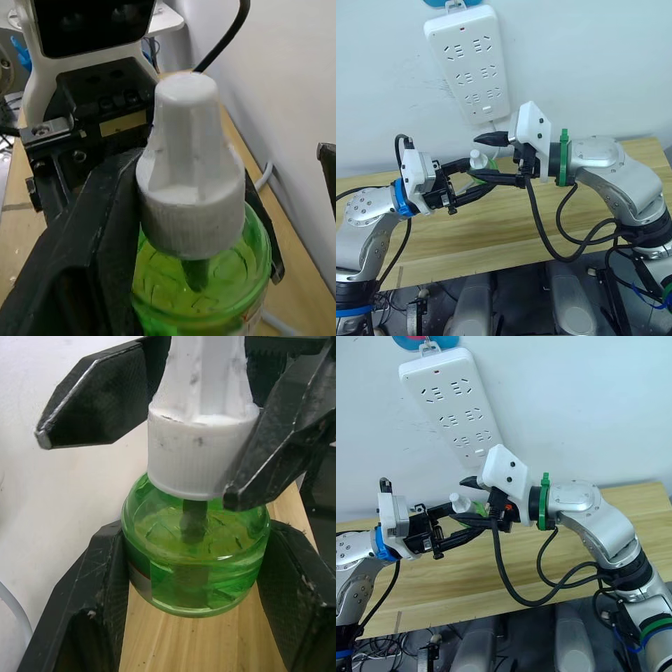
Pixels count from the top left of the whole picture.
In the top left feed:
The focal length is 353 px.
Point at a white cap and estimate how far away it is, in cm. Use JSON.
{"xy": [188, 166], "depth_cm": 8.2}
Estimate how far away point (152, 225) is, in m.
0.086
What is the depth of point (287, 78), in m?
0.378
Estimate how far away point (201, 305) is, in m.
0.095
